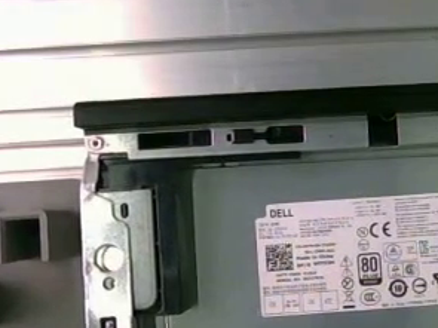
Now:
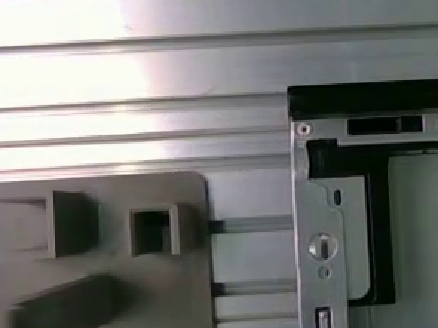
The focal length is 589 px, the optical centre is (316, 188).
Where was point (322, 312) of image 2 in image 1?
[109, 322]
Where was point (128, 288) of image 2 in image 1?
[11, 293]
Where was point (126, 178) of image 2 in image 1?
[11, 186]
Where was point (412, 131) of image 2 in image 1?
[201, 145]
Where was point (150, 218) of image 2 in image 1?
[29, 226]
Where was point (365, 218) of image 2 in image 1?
[152, 231]
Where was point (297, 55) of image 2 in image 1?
[181, 64]
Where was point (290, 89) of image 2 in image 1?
[77, 105]
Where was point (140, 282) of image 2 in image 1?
[23, 288]
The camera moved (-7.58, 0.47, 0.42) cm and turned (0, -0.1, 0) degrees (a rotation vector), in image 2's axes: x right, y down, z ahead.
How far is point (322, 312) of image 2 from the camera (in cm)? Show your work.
Match in image 1: (109, 322)
Lens distortion: small
Without the rotation = (109, 322) rotated by (0, 0.1, 0) degrees = (110, 322)
Shift in x = 110 - 322 = -212 px
Pixels from centre = 110 - 316 = -206 px
Depth = (focal length * move right - pixels from centre * move ahead) / shift = (589 * (-7.58) - (-206) * 0.42) / (-212) = (-4464.62 - (-86.52)) / (-212) = -4378.1 / (-212) = 20.7 cm
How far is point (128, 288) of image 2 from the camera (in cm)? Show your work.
Match in image 1: (11, 293)
Lens distortion: small
Without the rotation = (11, 293) rotated by (0, 0.1, 0) degrees = (12, 293)
Shift in x = 12 - 128 = -116 px
Pixels from centre = 12 - 316 = -304 px
Depth = (focal length * move right - pixels from centre * move ahead) / shift = (589 * (-7.58) - (-304) * 0.42) / (-116) = (-4464.62 - (-127.68)) / (-116) = -4336.94 / (-116) = 37.4 cm
